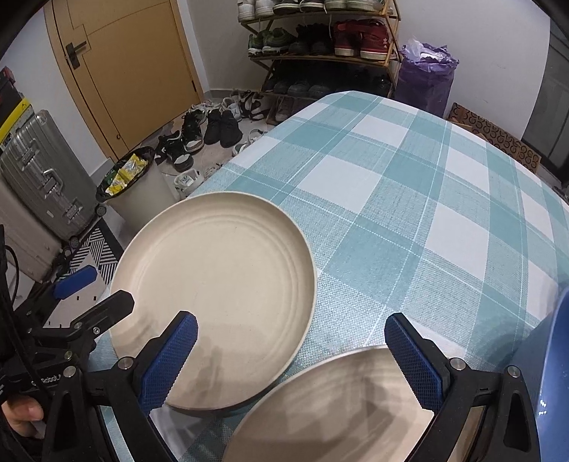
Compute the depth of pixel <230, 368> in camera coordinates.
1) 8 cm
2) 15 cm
2
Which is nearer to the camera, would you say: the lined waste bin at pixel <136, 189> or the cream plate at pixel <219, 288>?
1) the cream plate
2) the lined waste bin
1
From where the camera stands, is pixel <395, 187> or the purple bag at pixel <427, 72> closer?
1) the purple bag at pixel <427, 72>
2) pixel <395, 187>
2
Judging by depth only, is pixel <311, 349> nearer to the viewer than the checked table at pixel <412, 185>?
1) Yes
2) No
1
